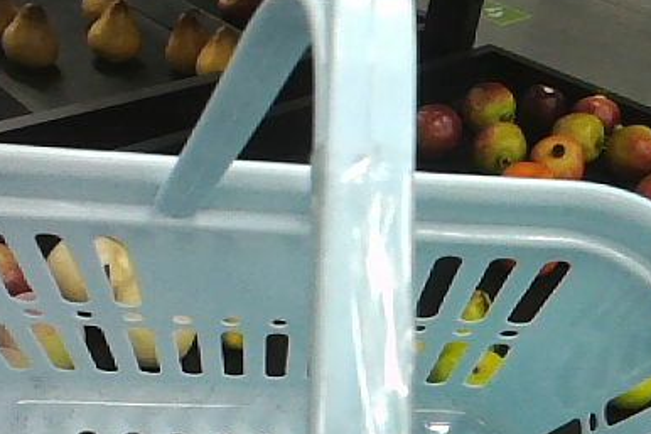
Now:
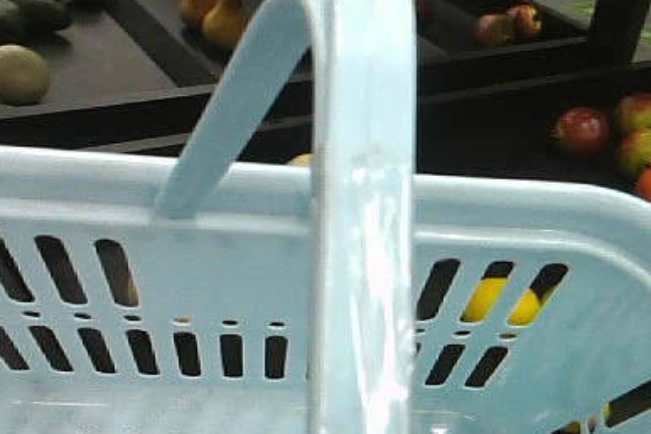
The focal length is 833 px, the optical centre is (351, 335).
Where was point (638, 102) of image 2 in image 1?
[486, 92]
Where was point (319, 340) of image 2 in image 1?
moved
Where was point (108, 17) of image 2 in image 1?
out of view
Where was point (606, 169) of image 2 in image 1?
[464, 167]
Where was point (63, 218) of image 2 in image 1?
moved
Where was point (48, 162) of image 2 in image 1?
moved
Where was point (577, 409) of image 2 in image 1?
moved
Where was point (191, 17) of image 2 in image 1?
out of view
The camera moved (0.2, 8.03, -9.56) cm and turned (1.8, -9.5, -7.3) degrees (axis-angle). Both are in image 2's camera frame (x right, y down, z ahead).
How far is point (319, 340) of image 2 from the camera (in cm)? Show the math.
In image 1: it moved, so can't triangulate
Depth by eye ≈ 10.7 cm
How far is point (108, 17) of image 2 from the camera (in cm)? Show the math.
In image 1: out of view, so can't triangulate
Depth by eye ≈ 146.9 cm
